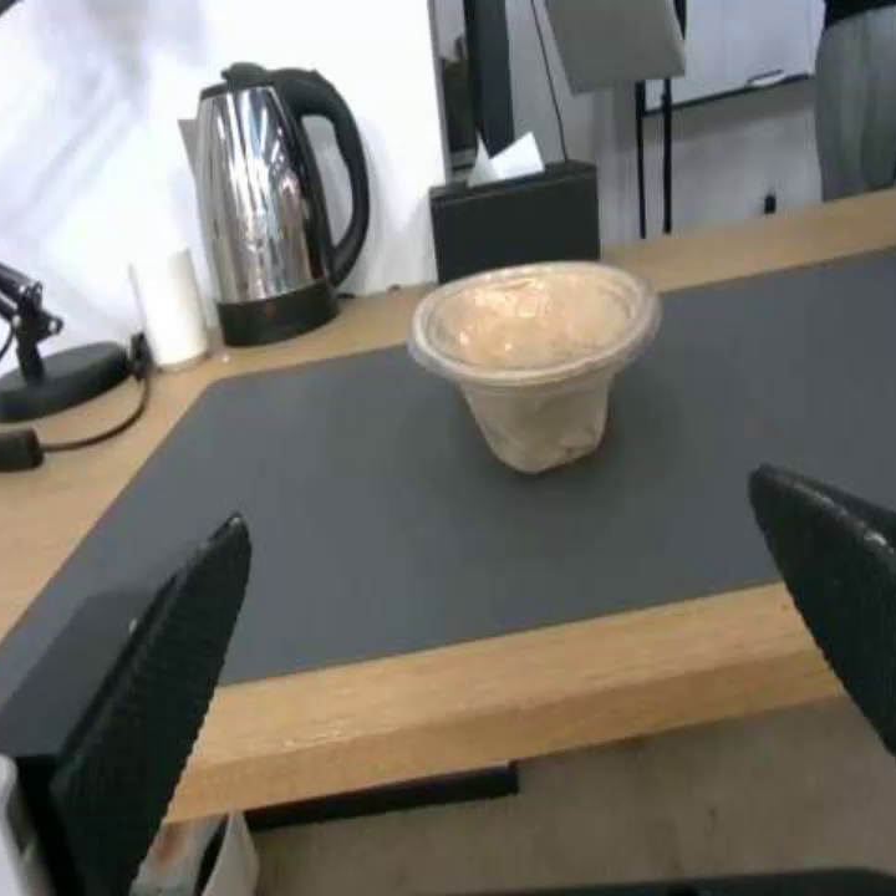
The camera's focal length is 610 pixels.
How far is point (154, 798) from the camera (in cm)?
8.4
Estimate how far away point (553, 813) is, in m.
1.227
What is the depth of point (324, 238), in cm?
75.1
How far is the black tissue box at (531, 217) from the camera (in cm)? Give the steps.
Physical size ≈ 19.7 cm
Endpoints: (434, 233), (597, 207)
Apparent size = sqrt((597 - 434)^2 + (233 - 207)^2) = 165 px
Depth = focal length * physical size / apparent size = 610 * 19.7 / 165 = 72.8 cm
